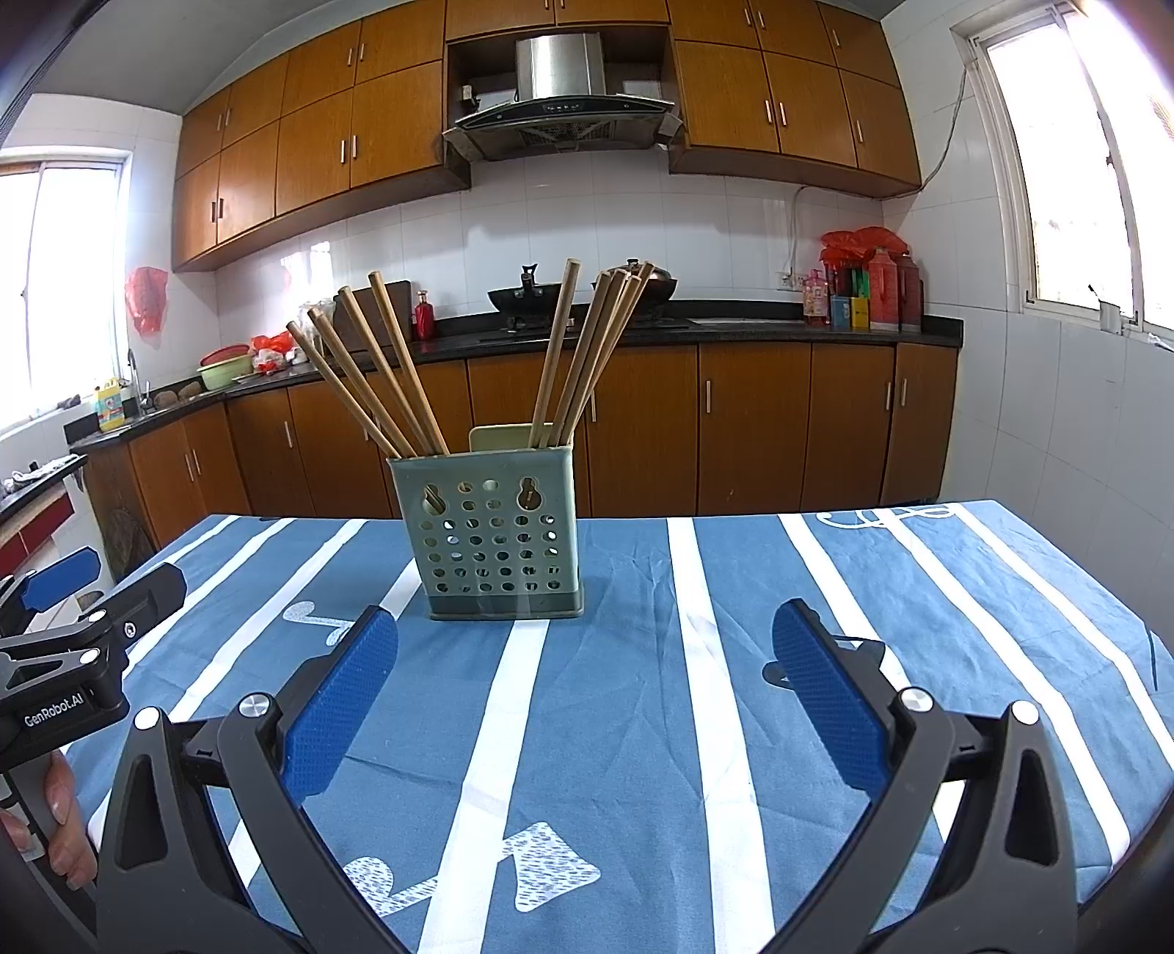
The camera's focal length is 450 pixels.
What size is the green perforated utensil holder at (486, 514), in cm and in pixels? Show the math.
Actual size ~ 15.4 cm
Opposite edges: (478, 427), (492, 619)
Apparent size = sqrt((492 - 478)**2 + (619 - 427)**2) = 193 px
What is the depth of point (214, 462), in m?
1.380
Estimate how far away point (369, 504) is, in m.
1.587
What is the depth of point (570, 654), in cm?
30.6
